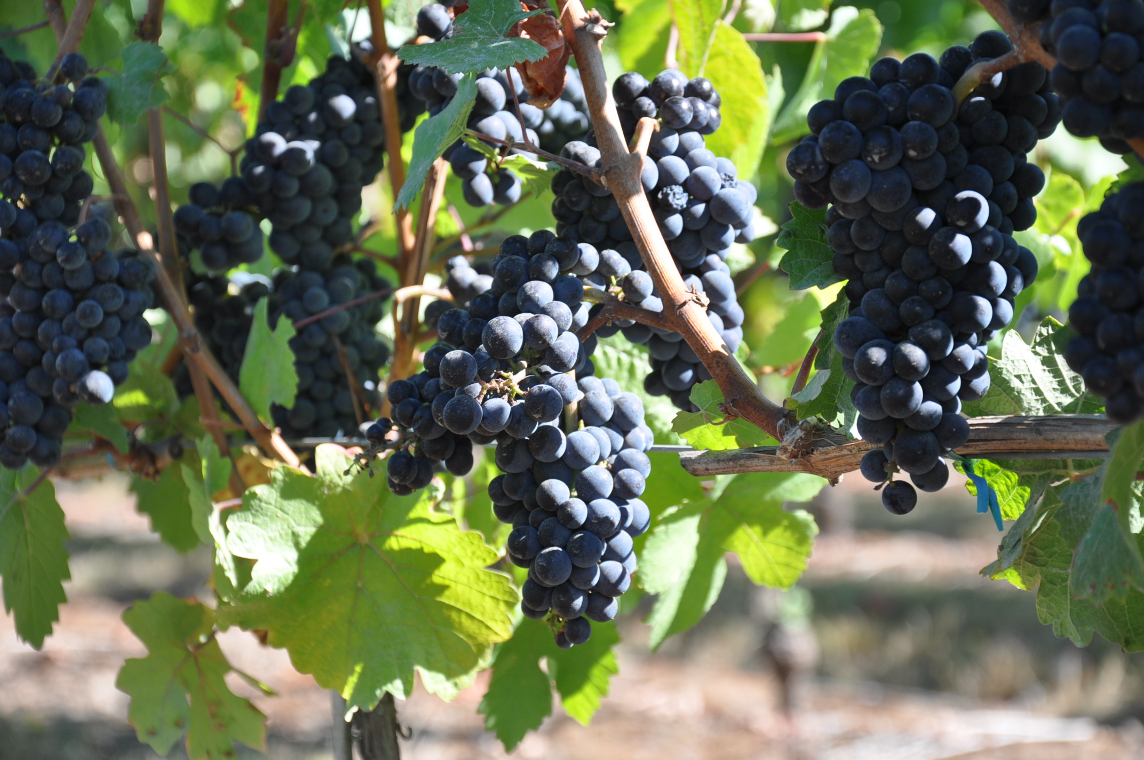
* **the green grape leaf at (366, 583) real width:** 11.8 centimeters
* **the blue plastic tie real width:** 0.6 centimeters
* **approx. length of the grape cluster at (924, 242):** 14.3 centimeters
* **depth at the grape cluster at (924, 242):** 37.0 centimeters
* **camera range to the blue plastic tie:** 39.4 centimeters
